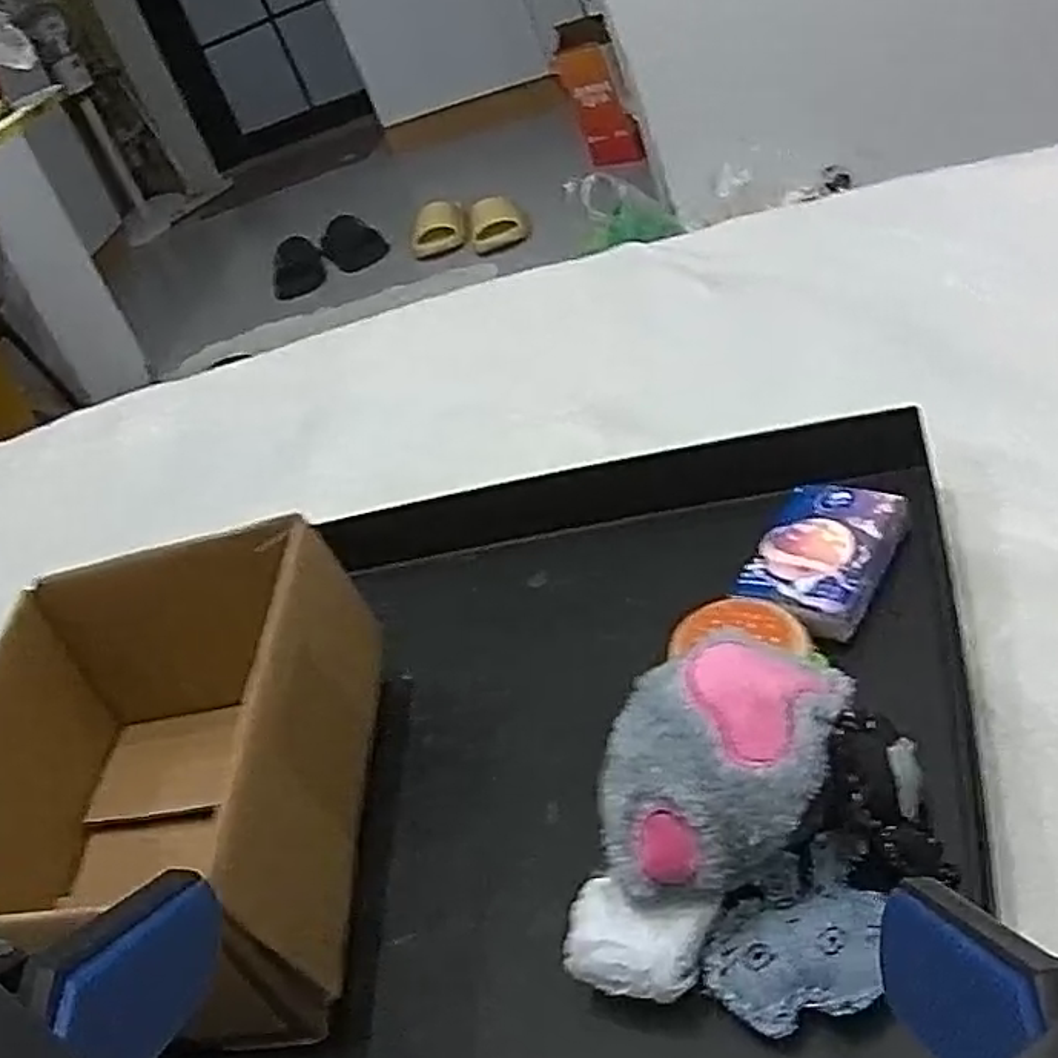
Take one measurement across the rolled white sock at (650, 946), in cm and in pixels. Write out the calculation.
Actual span ≈ 4.0 cm
Opposite edges: (569, 925), (701, 959)
Apparent span = √((701 - 569)² + (959 - 925)²) = 136 px
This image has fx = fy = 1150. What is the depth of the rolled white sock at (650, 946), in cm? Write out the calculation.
Depth = focal length × actual span / apparent span = 1150 × 4.0 / 136 = 33.8 cm
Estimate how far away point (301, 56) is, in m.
2.873
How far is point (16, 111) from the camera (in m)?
1.080
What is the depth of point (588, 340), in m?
0.663
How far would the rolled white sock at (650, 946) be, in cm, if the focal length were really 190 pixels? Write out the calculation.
Depth = focal length × actual span / apparent span = 190 × 4.0 / 136 = 5.6 cm
